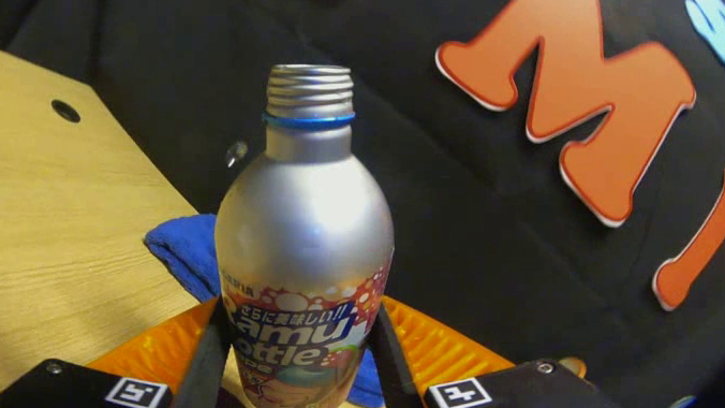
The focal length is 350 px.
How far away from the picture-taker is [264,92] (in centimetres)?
43.9

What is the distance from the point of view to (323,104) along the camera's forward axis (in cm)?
9.0

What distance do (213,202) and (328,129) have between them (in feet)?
1.497

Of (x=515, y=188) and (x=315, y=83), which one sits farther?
(x=515, y=188)

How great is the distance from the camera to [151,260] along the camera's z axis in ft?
0.914

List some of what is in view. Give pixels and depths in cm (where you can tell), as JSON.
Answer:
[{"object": "silver water bottle", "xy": [302, 231]}, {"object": "cloth", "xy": [187, 249], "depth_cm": 29.2}]

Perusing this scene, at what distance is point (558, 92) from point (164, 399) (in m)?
0.487

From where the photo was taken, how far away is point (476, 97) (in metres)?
0.392

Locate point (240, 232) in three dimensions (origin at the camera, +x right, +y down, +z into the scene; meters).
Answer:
(-0.035, 0.010, 0.096)

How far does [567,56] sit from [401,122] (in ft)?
0.862

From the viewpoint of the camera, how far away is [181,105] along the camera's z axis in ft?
1.476

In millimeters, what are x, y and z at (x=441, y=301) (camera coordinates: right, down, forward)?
(114, 156, 461)

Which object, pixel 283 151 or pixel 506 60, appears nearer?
pixel 283 151

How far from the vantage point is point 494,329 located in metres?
0.456

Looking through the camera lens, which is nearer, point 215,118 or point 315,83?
point 315,83

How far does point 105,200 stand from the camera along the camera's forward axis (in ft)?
0.967

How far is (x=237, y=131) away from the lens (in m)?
0.461

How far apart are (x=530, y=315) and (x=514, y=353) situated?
81mm
